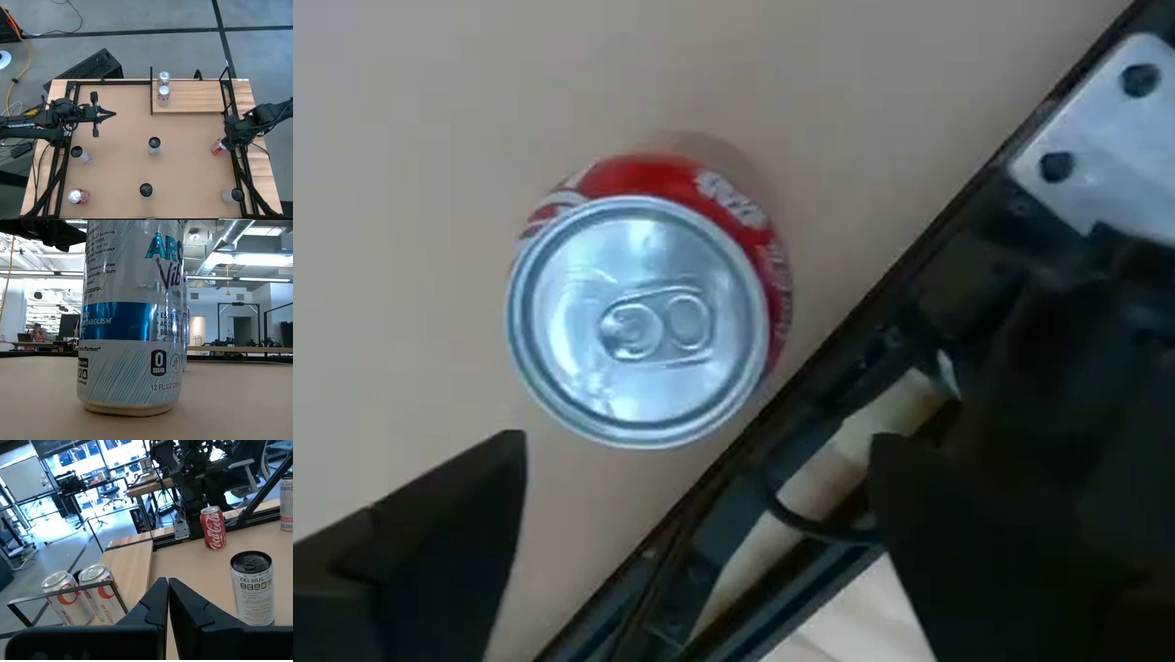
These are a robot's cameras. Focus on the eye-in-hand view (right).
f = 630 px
gripper axis vs the black frame rail at (829, 426): inside 3.4 cm? Write 1 for yes and 0 for no. 0
Range to the black frame rail at (829, 426)? 21.8 cm
Along the approach vector, what's the offset from the TCP to the red can at (646, 318)? 2.9 cm
